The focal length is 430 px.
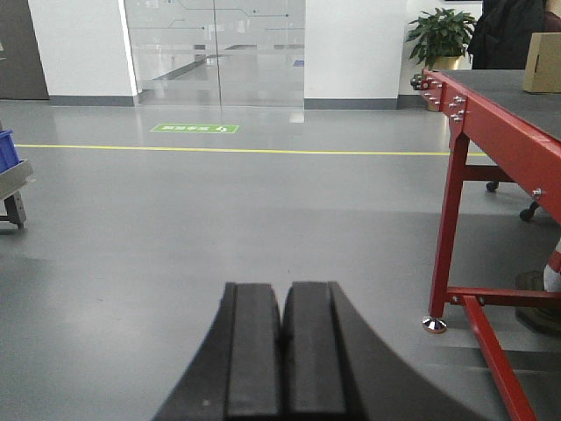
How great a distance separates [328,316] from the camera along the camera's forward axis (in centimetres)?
10.2

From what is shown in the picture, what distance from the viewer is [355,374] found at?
3.20 inches

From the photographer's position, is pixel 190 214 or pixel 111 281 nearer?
pixel 111 281

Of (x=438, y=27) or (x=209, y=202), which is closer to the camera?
(x=209, y=202)

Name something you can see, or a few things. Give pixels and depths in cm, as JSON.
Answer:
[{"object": "plain brown cardboard box", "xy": [543, 61], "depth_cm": 115.7}, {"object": "red metal table", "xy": [495, 132], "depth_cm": 96.0}]

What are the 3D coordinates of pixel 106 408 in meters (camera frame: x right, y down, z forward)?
(-0.475, 0.577, 1.183)

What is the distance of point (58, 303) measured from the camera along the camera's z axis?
5.228 feet

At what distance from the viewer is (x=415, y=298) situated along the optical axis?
157.8 cm

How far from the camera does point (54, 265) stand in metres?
1.820

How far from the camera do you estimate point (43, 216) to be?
2.235 meters

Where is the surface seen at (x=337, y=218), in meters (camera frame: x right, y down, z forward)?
(0.277, 0.113, 2.156)

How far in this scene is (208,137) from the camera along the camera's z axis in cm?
349.8

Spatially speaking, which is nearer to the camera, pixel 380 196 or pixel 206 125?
pixel 380 196

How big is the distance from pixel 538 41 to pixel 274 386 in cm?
132.8

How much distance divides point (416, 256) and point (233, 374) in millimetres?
1857

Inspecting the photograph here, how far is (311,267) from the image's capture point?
5.816 feet

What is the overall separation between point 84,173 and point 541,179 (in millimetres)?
2660
